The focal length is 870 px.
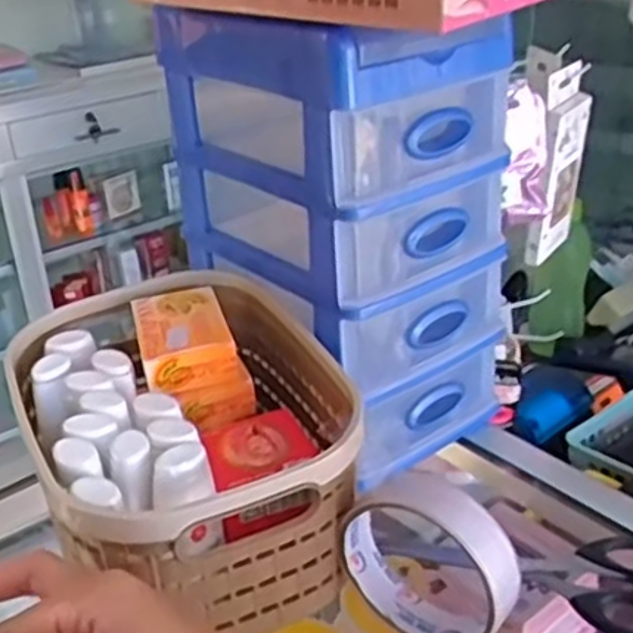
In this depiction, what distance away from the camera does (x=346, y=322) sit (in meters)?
0.477

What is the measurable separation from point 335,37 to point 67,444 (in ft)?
0.763

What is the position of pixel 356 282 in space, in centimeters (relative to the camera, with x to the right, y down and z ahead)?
(2.1, -1.8, 47.3)

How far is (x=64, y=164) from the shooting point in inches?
69.84

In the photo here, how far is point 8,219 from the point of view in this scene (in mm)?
1697

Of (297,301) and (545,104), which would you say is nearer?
(297,301)

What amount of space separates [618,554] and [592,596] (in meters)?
0.068

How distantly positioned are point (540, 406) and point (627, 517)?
43.5 centimetres

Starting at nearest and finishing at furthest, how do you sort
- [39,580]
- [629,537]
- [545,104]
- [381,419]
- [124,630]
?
1. [124,630]
2. [39,580]
3. [629,537]
4. [381,419]
5. [545,104]

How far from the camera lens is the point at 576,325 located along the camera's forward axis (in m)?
1.108

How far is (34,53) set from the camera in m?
2.063

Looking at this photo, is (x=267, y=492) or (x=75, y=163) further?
(x=75, y=163)

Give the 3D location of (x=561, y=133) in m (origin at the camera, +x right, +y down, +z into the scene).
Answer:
(0.177, -0.133, 0.636)

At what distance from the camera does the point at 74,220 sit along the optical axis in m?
1.878

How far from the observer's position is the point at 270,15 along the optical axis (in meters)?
0.424

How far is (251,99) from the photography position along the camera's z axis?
0.509 m

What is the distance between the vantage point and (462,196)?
0.542 m

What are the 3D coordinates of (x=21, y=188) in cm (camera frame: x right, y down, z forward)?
(-58.1, -25.3, 169.4)

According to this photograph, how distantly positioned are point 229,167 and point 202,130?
30 millimetres

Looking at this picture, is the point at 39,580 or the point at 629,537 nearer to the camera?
the point at 39,580

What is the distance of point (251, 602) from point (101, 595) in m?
0.128

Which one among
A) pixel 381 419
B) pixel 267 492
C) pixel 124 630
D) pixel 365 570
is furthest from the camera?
pixel 381 419

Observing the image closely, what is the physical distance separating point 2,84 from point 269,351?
153.5 cm
